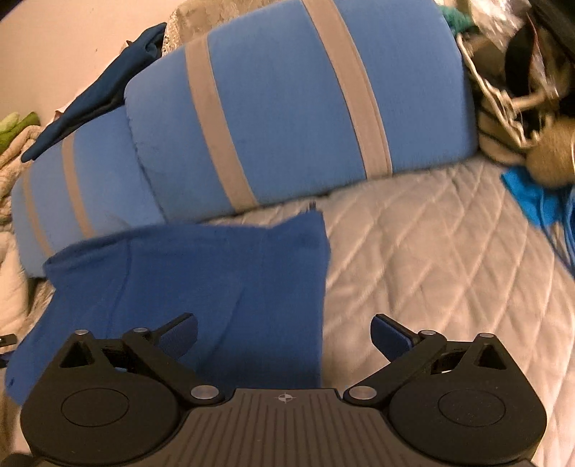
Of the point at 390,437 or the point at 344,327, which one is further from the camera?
the point at 344,327

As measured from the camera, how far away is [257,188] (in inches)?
15.61

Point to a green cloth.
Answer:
(11, 123)

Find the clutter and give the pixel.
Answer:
(518, 94)

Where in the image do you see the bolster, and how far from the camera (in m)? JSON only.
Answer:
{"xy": [287, 107], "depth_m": 0.327}

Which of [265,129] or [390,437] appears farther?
[265,129]

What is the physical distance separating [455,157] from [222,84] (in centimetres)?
35.6

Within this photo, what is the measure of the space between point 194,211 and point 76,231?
12.43 inches

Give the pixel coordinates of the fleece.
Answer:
(201, 286)

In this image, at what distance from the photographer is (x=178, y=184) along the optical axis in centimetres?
41.2

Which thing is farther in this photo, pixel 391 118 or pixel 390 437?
pixel 391 118

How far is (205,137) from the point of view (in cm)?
36.0

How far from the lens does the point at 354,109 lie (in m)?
0.314

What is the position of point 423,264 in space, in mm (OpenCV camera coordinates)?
(134, 14, 239)

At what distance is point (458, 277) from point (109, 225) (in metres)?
0.577

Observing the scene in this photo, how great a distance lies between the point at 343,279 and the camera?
0.896 feet

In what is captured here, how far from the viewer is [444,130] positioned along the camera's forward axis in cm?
30.6

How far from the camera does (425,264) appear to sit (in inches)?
9.38

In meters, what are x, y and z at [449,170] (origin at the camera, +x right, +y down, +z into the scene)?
(0.242, -0.119, 0.334)

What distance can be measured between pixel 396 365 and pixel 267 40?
1.299 feet

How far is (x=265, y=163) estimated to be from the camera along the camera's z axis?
1.223 ft
